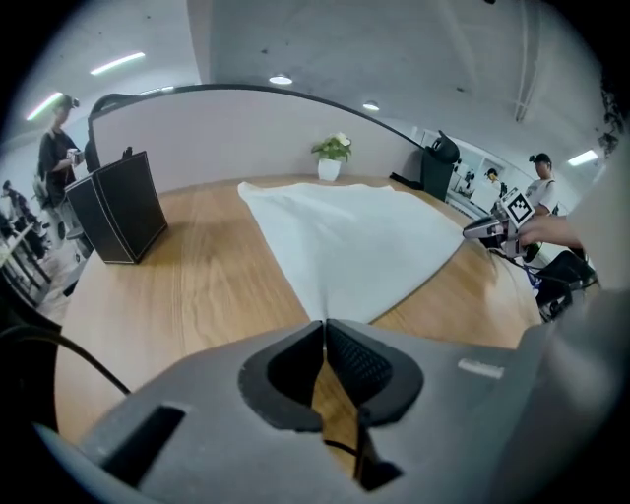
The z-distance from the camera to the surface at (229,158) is 0.319 m.
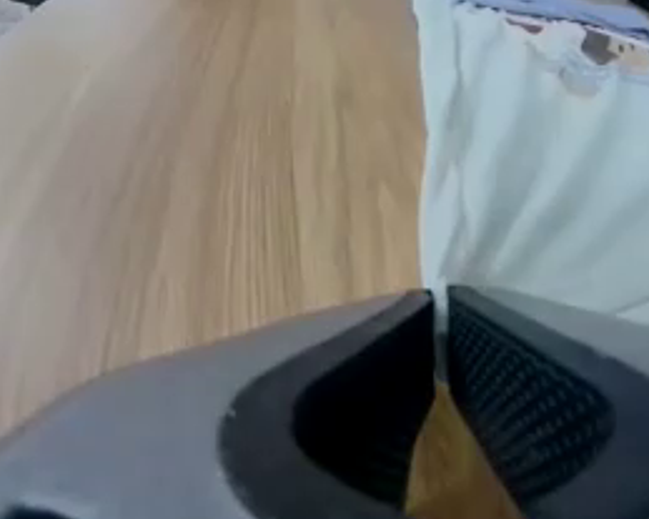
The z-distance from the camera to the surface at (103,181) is 0.154 m.
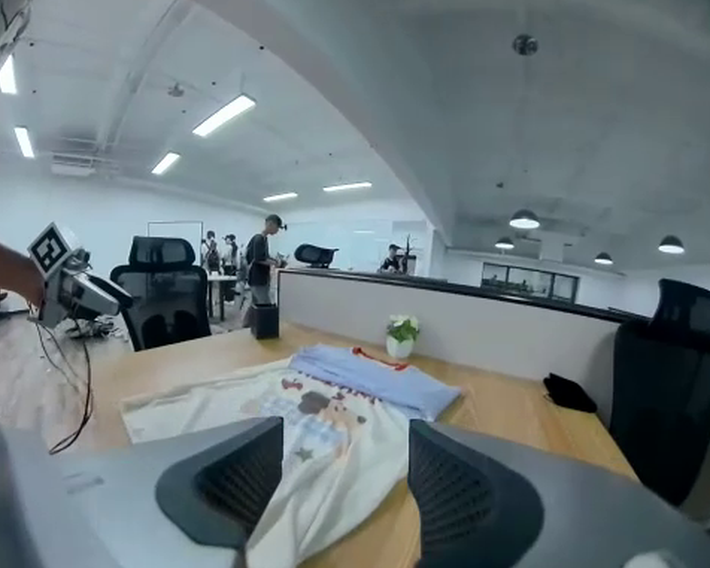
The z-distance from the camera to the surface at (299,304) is 1.011 m.
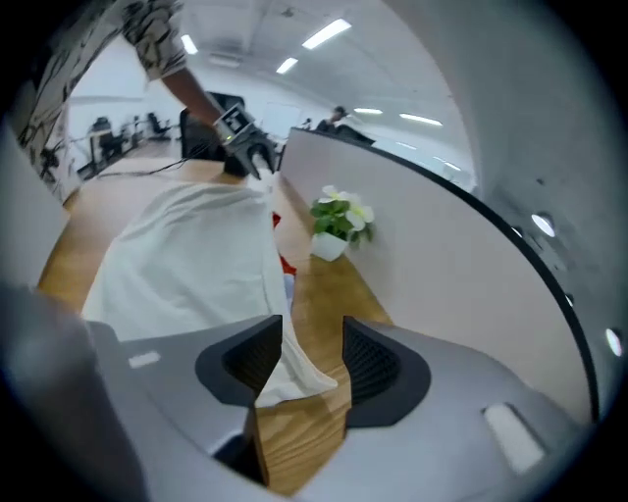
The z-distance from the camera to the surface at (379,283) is 0.280 m.
